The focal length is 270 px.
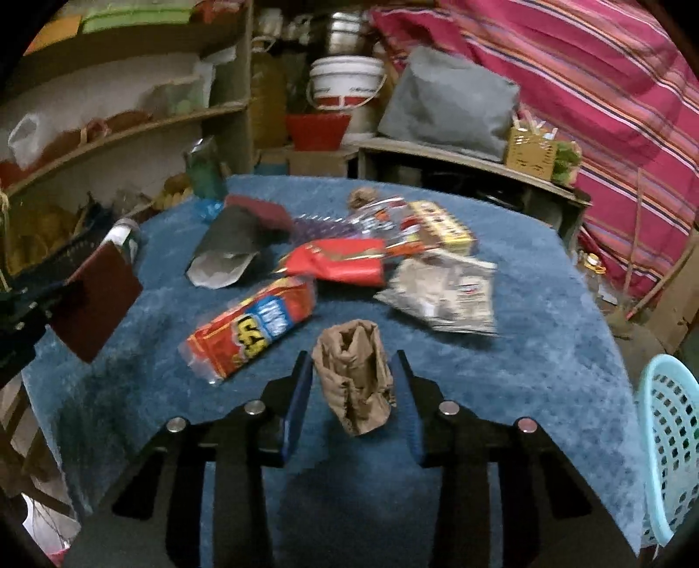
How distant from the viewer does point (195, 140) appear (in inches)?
31.28

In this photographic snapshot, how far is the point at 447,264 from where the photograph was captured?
0.263m

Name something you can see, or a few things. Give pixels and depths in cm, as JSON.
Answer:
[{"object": "blue table", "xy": [546, 350], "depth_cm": 17.7}, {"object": "crumpled brown paper wad", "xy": [355, 376], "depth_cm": 11.2}]

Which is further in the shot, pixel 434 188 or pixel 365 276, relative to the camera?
pixel 434 188

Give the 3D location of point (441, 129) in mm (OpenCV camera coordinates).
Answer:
(293, -508, 726)

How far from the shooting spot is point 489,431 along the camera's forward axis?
66 mm

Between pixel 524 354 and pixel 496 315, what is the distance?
4.8cm

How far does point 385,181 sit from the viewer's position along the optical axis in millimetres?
904

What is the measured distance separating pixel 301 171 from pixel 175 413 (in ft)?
2.529

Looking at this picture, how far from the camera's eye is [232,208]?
0.257m

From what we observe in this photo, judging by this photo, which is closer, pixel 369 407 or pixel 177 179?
pixel 369 407

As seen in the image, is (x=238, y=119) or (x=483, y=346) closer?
(x=483, y=346)

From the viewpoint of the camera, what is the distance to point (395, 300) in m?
0.205

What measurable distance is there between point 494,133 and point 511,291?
66.6cm

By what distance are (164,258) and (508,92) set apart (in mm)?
934

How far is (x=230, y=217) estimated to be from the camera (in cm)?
24.8

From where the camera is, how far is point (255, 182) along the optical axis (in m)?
0.496

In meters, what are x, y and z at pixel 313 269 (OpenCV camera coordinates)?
(-0.030, -0.014, 0.212)
